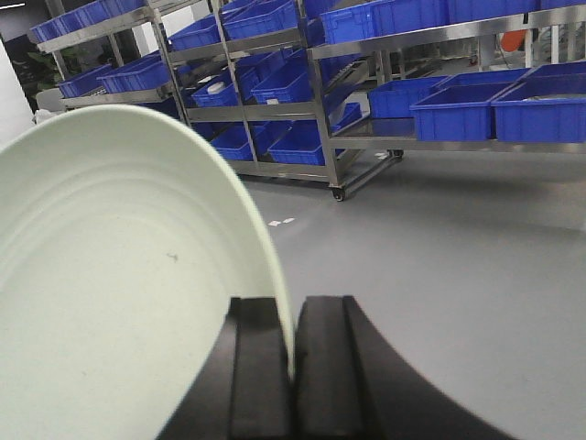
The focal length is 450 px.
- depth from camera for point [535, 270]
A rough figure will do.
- 6 ft
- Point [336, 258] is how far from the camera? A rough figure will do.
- 7 ft
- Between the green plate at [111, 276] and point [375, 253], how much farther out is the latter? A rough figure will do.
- 6 ft
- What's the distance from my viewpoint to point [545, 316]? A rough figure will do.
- 5 ft
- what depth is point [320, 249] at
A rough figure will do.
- 7 ft
